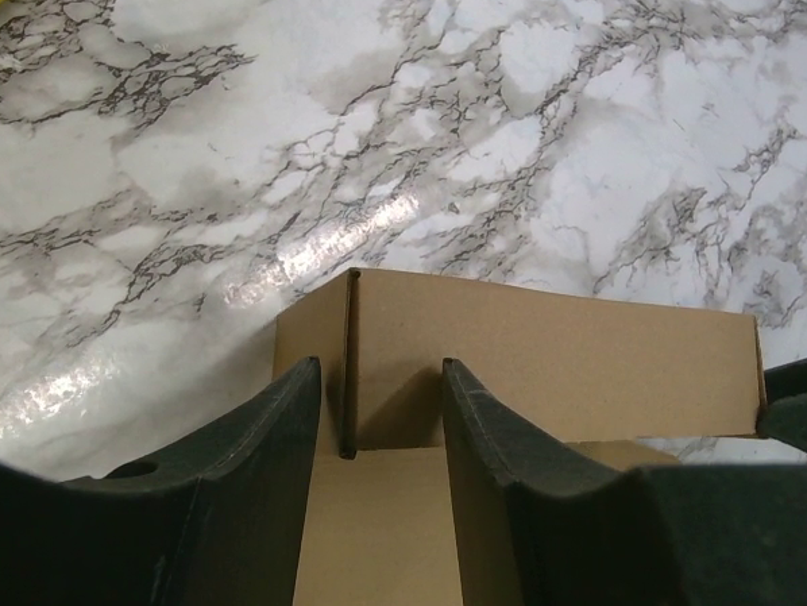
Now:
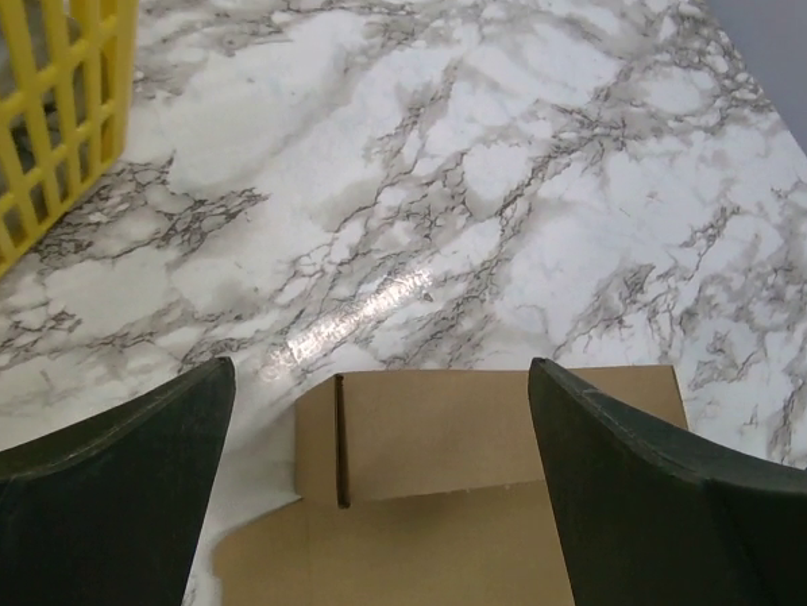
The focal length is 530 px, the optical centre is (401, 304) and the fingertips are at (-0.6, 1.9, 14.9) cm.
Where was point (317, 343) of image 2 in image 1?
[316, 257]
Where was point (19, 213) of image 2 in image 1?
out of view
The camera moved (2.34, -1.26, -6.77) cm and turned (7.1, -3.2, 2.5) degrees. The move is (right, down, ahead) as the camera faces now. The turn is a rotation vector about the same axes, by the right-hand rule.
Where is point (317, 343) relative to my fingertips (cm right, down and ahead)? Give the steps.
Match in image 1: (316, 257)
Lens distortion: small
Corrected for the turn = (316, 257) rotated by (-7.1, 3.2, -2.5) degrees = (346, 326)
Shift in x = 346 - 317 = 29 px
Pixels from centre = 346 - 401 = -55 px
Depth = (focal length × move right - pixels from centre × move ahead) / shift = (530 × 2.34 - (-55) × (-6.77)) / 29 = (1240.2 - 372.35) / 29 = 867.85 / 29 = 29.9 cm
Right of the camera = (x - centre x) × depth / focal length = (317 - 401) × 29.9 / 530 = -4.7 cm
Down from the camera = (y - centre y) × depth / focal length = (343 - 304) × 29.9 / 530 = 2.2 cm
Offset = (right, down, depth) - fingertips = (-4.7, 2.2, 29.9) - (-0.6, 1.9, 14.9) = (-4.1, 0.3, 15.0) cm
If I closed now, would that point be between the fingertips? no
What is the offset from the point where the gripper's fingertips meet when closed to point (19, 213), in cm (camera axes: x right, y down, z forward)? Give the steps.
Match in image 1: out of view, so can't triangulate
Estimated depth ≈ 22.2 cm
Right of the camera ≈ -16.2 cm
Down from the camera ≈ -3.9 cm
Offset = (right, down, depth) - fingertips = (-16.2, -3.9, 22.2) - (-0.6, 1.9, 14.9) = (-15.6, -5.8, 7.3) cm
If I closed now, would that point be between the fingertips? no
